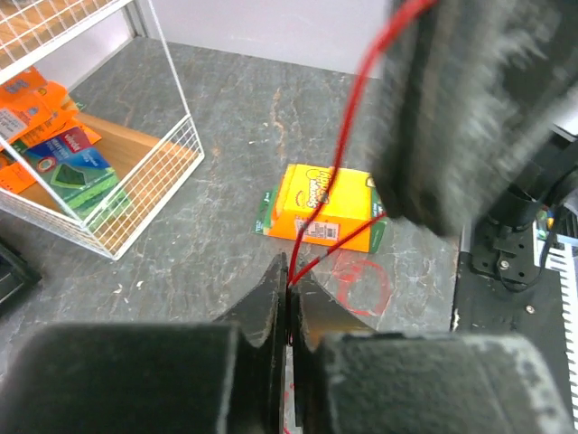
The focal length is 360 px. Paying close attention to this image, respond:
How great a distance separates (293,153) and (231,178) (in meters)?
0.102

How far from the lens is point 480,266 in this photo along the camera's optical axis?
1.357 ft

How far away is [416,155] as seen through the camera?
5.0 cm

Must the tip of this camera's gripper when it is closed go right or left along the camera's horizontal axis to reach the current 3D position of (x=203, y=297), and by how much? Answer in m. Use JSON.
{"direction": "left", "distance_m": 0.102}

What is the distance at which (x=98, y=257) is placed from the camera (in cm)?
44.1

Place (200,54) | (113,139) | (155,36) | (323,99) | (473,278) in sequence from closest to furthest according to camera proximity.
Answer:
(473,278) → (113,139) → (323,99) → (200,54) → (155,36)

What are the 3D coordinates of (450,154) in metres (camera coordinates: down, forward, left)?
(-0.008, 0.045, -0.020)

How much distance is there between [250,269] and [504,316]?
0.946ft

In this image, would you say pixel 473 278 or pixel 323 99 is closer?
pixel 473 278

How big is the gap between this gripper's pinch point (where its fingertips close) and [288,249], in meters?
0.293

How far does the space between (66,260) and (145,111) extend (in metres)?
0.293

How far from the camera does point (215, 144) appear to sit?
1.824ft

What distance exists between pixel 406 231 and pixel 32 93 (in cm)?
48.1

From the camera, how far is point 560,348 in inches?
14.20

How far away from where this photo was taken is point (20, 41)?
26.8cm

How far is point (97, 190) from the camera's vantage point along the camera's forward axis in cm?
42.0

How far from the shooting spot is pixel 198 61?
0.697 meters

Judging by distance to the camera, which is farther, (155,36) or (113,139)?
(155,36)

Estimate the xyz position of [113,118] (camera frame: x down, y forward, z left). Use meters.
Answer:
(-0.168, 0.599, 0.309)

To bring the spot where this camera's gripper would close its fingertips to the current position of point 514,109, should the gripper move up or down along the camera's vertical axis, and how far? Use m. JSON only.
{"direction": "up", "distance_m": 0.033}

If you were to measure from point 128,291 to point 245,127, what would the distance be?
0.309m

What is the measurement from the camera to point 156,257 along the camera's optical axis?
438 mm

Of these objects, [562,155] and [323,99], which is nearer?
[562,155]

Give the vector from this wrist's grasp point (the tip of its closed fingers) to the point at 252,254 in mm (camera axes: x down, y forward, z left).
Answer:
(26, 289, 50)

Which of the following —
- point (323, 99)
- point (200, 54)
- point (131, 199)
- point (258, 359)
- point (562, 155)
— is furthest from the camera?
point (200, 54)

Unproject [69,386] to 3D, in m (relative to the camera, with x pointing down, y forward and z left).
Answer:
(0.015, 0.030, 0.020)

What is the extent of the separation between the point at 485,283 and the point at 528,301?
4.7 centimetres
